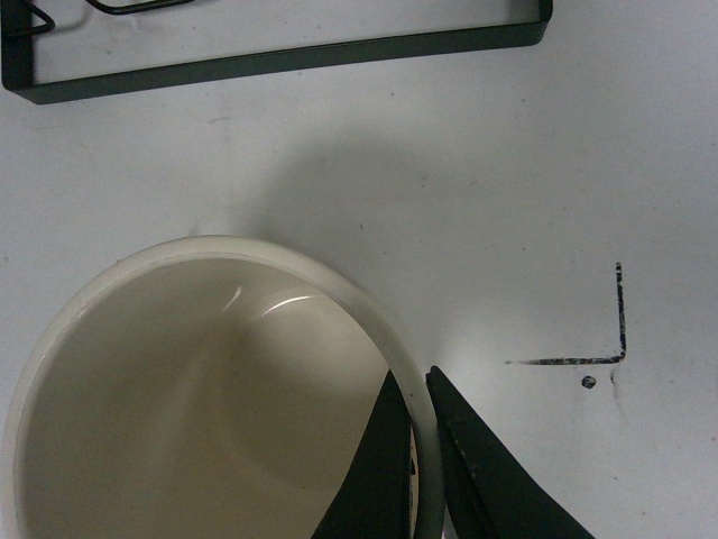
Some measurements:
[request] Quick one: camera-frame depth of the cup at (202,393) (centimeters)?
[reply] 14.8cm.
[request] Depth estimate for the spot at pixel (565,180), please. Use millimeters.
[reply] Estimated at 166mm.
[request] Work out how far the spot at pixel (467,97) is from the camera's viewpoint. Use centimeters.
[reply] Estimated at 17.4cm.
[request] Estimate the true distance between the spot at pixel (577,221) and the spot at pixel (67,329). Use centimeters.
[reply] Estimated: 16.1cm.
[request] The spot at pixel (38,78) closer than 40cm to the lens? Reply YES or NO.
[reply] YES
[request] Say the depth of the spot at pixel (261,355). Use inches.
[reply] It's 6.2in away.
